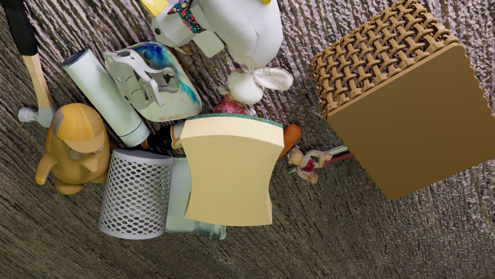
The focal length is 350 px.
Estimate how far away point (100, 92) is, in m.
0.75
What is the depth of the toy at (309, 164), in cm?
86.3
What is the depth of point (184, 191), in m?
0.87
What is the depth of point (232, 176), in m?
0.71
